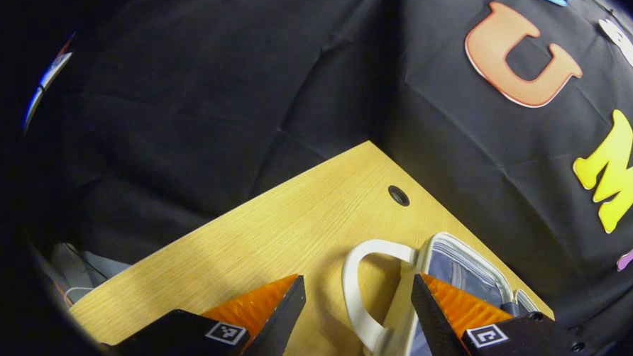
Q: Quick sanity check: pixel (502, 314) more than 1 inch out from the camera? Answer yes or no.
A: Yes
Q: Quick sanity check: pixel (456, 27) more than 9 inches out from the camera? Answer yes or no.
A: Yes
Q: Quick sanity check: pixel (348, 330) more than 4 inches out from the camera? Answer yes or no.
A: Yes
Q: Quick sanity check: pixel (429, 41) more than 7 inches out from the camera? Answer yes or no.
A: Yes
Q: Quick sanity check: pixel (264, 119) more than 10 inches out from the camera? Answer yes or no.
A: Yes
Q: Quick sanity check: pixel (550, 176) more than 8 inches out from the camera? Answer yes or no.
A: Yes
